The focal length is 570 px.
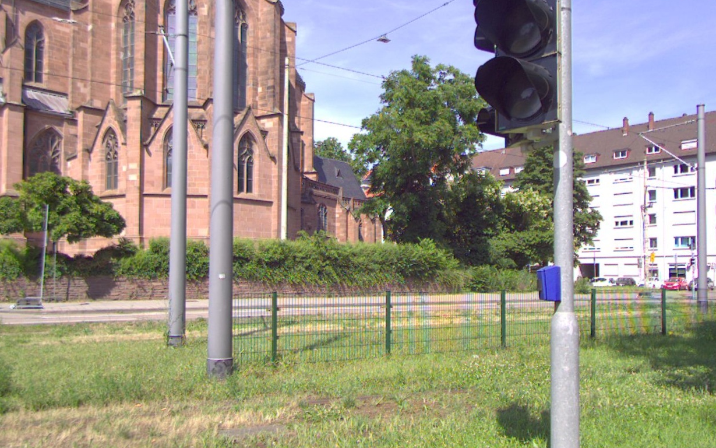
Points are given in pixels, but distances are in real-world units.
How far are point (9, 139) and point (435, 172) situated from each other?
30030mm

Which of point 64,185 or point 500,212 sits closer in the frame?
point 64,185

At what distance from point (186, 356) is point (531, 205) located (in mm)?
41288

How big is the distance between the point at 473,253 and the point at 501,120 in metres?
46.4

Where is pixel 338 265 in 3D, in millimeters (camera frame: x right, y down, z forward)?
(-1199, 2384, 33705)

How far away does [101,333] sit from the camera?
13.4m

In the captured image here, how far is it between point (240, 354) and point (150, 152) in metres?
27.9

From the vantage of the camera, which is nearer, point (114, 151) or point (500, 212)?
point (114, 151)

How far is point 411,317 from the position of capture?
18207 mm

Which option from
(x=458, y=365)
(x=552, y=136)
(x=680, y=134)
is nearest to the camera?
(x=552, y=136)

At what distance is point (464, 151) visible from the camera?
39.4 meters

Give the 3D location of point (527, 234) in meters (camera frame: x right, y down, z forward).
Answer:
(13.96, 0.83, 47.87)

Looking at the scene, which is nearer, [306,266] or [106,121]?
[306,266]

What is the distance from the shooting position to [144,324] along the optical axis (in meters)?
15.0

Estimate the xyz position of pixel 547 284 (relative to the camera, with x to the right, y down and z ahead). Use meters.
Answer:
(1.10, 0.34, 3.36)

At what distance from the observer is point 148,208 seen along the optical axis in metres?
34.9

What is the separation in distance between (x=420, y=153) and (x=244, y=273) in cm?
1689

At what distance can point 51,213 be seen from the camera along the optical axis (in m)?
24.7

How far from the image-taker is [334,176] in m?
70.0

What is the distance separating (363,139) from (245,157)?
915 cm

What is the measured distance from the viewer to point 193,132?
1405 inches

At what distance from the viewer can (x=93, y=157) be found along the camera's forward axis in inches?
1441

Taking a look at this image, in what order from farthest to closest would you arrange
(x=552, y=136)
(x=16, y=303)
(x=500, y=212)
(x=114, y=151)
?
(x=500, y=212) → (x=114, y=151) → (x=16, y=303) → (x=552, y=136)
